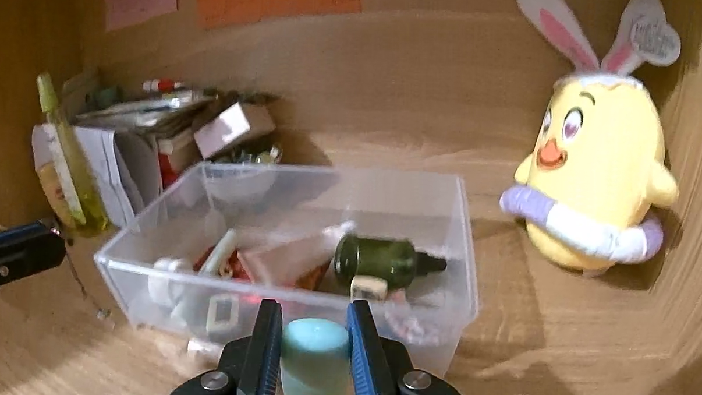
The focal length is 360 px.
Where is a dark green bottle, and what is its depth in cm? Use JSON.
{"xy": [378, 260], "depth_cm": 25.3}
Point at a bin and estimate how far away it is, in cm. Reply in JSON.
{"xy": [461, 256], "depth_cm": 21.6}
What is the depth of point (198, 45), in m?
0.41
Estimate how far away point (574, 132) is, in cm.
22.3
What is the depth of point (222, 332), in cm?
24.3
